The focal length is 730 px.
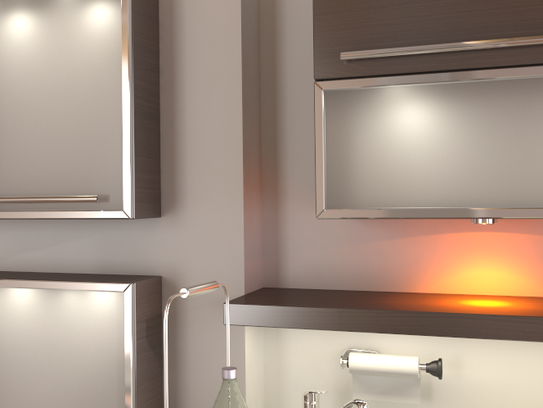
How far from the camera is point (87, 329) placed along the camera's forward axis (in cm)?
175

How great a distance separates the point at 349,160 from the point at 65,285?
2.49 feet

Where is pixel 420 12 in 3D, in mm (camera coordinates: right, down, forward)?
(306, -393, 1504)

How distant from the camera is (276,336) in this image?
1.93 metres

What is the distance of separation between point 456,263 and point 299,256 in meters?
0.39

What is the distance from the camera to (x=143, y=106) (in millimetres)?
1769

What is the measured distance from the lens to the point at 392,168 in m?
1.53

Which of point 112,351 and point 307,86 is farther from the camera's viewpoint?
point 307,86

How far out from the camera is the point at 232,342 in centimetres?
181

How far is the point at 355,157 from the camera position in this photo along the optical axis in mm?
1553

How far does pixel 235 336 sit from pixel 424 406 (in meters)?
0.49

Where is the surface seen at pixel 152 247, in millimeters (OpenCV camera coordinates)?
(-309, 114, 1870)

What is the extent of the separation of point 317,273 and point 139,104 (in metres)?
0.63

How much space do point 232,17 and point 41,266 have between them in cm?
85

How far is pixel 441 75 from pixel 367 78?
0.15 m

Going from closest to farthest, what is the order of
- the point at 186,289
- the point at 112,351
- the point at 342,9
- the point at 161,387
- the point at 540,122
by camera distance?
the point at 186,289 → the point at 540,122 → the point at 342,9 → the point at 112,351 → the point at 161,387

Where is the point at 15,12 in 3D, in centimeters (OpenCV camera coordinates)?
(-65, -49, 180)

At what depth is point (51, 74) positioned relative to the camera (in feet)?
5.81

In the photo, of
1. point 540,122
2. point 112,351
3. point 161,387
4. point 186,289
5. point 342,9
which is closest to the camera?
point 186,289

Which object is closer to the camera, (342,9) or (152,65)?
(342,9)

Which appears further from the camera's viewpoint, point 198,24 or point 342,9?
point 198,24

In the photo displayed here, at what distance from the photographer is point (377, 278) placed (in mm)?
1852

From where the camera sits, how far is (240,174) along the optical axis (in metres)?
1.80
